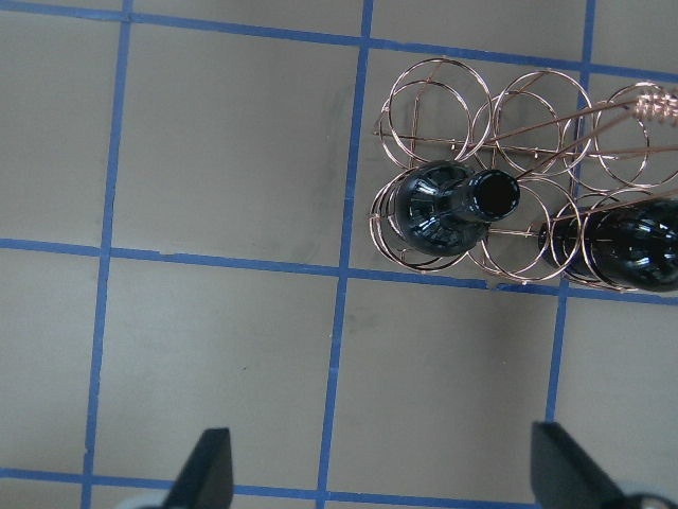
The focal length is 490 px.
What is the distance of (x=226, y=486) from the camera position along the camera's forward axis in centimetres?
13.8

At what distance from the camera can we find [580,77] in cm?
52.4

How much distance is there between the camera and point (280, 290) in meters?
0.52

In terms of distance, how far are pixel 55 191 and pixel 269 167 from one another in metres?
0.22

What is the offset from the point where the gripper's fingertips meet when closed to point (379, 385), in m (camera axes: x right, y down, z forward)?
(0.029, 0.082, 0.365)

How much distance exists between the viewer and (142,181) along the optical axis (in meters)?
0.51

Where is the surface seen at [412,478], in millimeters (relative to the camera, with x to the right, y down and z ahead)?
(77, 241, 531)

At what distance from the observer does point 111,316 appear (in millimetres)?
509

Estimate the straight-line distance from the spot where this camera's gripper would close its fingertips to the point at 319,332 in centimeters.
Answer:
36.2

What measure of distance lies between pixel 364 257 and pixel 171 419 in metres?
0.27

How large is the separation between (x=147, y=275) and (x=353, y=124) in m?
0.26

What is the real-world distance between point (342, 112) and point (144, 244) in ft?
0.81

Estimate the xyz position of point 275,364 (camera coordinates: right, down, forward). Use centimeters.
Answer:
(-6.9, 11.5, 51.9)

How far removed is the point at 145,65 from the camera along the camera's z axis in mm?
501

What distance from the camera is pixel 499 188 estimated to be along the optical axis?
0.875ft

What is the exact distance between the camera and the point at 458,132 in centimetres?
52.0

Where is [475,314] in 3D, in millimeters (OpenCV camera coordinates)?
(143, 64, 527)

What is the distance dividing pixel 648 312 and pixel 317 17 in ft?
1.56

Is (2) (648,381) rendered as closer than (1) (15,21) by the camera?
No

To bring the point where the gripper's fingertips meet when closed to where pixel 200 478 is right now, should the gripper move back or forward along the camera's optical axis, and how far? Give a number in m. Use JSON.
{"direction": "back", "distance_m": 0.044}

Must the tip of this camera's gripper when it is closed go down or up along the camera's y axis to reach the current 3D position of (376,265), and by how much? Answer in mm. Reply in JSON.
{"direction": "up", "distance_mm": 46}

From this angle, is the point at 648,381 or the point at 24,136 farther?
the point at 648,381

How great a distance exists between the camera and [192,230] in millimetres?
510

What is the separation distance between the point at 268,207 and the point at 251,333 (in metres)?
0.13
